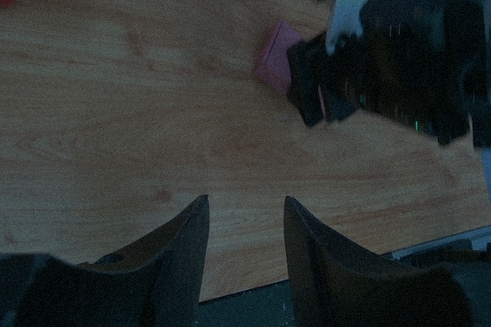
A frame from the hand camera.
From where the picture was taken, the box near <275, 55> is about 38.5 cm away.
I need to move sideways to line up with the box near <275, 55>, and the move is 3.5 cm right.
